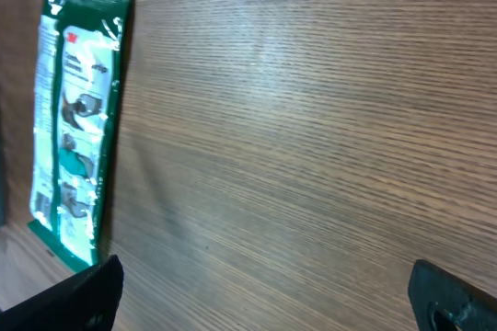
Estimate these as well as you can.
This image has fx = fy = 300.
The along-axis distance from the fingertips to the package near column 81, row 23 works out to 20.7 cm.
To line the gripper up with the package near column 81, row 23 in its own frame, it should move 15.9 cm to the left and 7.6 cm up.
